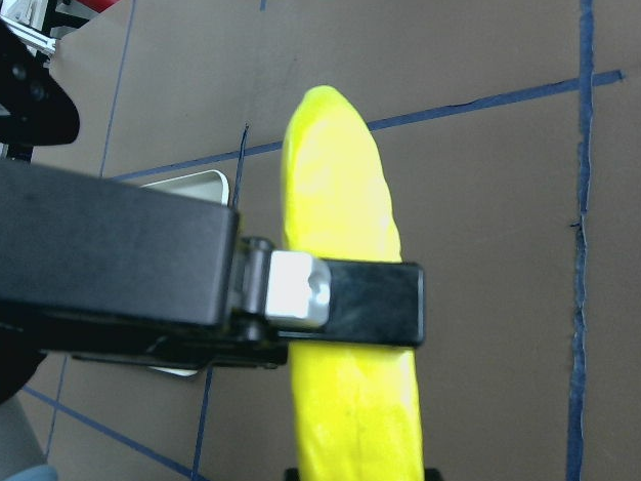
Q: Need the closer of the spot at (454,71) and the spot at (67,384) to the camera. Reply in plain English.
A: The nearer one is the spot at (454,71).
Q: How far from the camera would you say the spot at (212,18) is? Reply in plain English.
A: 72.8 cm from the camera.
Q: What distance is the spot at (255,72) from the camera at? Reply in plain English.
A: 63.1 cm, roughly.
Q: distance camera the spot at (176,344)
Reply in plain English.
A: 12.2 cm, roughly.
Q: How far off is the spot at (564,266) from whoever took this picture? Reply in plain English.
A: That's 34.6 cm.
